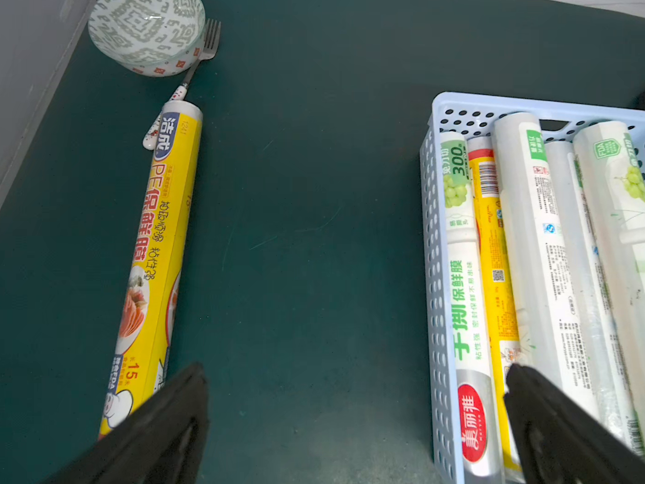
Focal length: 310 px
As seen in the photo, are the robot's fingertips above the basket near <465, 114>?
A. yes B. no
B
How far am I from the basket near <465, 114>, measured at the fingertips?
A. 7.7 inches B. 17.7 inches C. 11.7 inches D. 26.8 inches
C
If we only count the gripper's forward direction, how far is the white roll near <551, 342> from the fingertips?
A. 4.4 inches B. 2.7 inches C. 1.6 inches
A
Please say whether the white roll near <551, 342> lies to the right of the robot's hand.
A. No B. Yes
B
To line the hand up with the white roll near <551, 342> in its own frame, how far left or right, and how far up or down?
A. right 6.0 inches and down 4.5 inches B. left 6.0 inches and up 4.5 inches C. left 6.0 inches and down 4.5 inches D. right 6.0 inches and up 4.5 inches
A
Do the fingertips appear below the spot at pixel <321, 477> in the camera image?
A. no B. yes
A
